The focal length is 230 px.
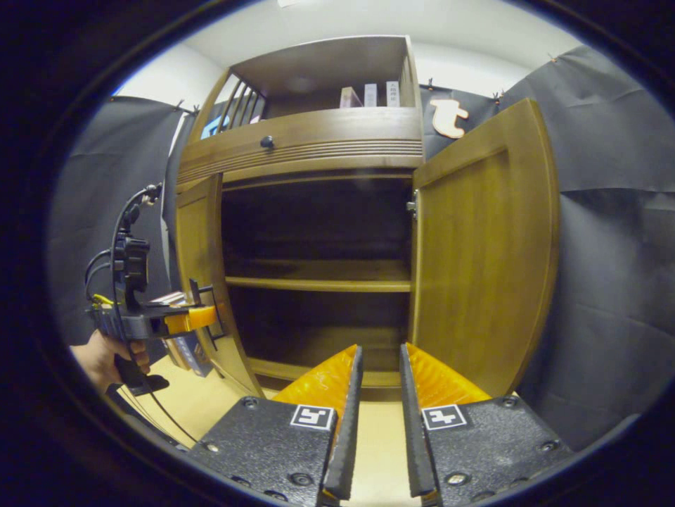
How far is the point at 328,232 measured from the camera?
2.316 feet

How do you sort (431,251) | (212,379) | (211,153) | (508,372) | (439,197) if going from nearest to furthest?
1. (508,372)
2. (439,197)
3. (431,251)
4. (211,153)
5. (212,379)

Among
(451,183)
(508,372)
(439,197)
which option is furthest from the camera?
(439,197)

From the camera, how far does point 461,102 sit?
0.82m

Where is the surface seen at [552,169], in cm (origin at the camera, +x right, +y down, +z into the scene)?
(10.6, -5.2, 6.7)

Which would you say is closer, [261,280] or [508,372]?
[508,372]

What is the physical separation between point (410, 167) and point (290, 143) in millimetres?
224

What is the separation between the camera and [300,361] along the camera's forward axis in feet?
1.80

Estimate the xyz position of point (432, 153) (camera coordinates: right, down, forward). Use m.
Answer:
(0.410, -0.525, 0.874)

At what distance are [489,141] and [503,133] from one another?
21 millimetres

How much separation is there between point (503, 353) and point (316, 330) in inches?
27.11

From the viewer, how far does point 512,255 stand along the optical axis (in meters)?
0.11

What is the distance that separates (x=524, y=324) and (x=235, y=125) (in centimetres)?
90.6

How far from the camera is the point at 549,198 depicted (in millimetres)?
72

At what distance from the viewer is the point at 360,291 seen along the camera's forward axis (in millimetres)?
395

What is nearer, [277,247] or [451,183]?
[451,183]

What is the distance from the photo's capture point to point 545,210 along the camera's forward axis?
77 millimetres

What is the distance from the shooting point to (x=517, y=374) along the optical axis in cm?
9.0

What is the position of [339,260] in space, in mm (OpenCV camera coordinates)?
(7, 22, 653)

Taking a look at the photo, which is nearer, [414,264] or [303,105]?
[414,264]

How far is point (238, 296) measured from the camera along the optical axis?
2.309ft

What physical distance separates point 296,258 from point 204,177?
1.255ft

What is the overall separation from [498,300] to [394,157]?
0.30m
